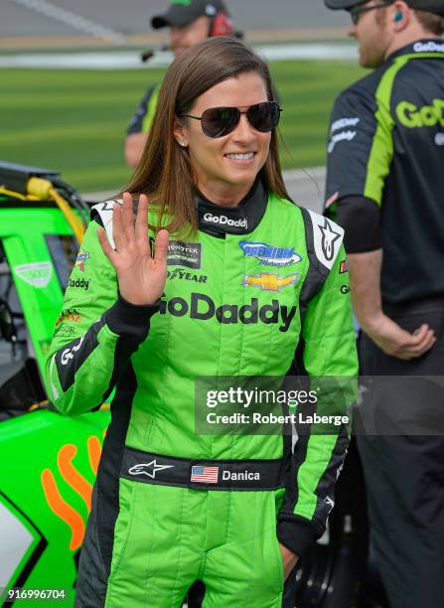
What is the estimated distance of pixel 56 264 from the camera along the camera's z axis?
6562mm

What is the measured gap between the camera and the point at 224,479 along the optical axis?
183 inches

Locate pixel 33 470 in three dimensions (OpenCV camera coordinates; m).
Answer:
(-0.52, 0.46, 5.82)

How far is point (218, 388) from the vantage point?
15.3 ft

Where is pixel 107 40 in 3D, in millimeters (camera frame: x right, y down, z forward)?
(-2114, -4881, 38812)

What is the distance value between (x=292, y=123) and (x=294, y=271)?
2361 cm

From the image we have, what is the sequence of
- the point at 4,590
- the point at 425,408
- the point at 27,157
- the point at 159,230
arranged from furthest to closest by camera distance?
1. the point at 27,157
2. the point at 425,408
3. the point at 4,590
4. the point at 159,230

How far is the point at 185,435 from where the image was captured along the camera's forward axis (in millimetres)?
4652

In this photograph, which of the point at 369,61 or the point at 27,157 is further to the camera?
the point at 27,157

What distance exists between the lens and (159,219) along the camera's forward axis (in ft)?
15.6

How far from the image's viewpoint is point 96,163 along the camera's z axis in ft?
78.7

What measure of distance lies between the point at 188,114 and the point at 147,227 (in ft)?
1.56

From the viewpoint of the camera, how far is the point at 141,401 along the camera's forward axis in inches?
185

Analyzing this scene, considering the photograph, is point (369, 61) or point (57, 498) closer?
point (57, 498)

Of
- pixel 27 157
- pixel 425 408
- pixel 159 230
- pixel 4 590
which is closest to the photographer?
pixel 159 230

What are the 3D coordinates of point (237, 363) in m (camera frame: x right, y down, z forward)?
(0.04, 0.13, 4.68)

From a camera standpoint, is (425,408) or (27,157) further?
(27,157)

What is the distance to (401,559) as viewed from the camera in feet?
23.4

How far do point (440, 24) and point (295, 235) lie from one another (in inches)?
100

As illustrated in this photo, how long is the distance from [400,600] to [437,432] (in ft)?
2.05

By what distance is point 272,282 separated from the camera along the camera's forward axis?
15.8ft

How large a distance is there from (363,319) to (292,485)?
82.6 inches

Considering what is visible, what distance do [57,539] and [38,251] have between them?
1123 millimetres
